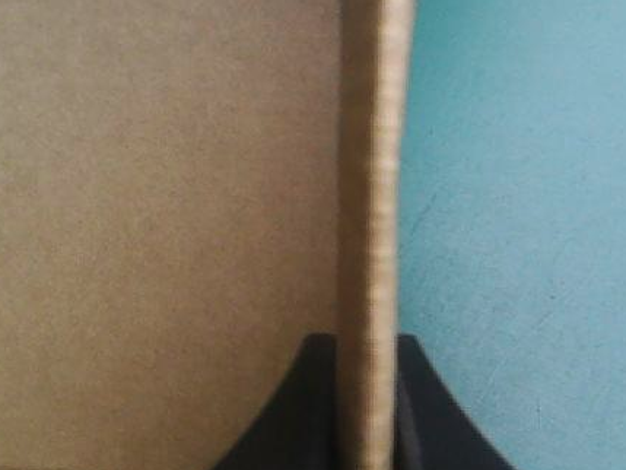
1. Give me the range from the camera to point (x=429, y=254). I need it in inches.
about 15.1 in
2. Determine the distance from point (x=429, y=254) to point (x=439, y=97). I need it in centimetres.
about 9.5 cm
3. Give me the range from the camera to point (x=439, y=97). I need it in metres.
about 0.410 m
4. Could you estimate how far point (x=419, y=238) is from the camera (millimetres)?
about 386 mm
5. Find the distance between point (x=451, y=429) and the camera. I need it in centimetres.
about 8.9 cm
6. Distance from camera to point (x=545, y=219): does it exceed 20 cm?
yes
